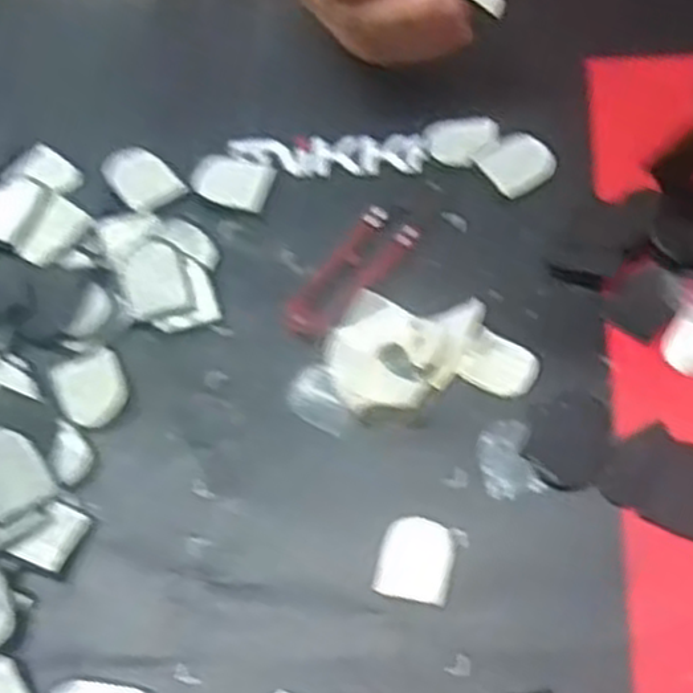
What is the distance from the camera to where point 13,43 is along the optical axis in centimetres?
52.0

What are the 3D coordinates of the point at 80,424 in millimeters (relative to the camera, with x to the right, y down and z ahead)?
(-100, 32, 399)

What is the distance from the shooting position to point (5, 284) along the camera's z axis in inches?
16.99

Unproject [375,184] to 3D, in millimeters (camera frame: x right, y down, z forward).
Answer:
(15, -68, 447)

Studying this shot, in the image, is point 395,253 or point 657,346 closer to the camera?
point 657,346

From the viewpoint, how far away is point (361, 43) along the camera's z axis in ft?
1.41

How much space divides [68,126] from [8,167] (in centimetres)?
3.4

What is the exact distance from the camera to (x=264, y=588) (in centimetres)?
36.3

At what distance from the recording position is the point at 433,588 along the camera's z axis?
0.35 metres

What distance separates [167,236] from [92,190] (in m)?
0.04

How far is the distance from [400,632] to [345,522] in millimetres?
47

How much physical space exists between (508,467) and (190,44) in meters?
0.26

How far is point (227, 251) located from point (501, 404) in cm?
13.7

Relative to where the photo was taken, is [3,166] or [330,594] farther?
[3,166]

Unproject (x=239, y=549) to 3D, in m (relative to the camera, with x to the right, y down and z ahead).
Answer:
(-0.039, 0.076, 0.370)

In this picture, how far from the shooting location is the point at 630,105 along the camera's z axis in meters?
0.44

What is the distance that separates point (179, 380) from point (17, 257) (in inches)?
3.50

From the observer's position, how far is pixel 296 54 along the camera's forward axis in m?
0.49

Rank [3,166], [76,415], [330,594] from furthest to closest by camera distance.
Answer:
[3,166] → [76,415] → [330,594]

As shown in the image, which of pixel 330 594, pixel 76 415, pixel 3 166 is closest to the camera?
pixel 330 594

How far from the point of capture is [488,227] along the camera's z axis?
16.74 inches

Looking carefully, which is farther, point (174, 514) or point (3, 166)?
point (3, 166)

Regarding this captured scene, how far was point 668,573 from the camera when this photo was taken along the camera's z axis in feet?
1.09
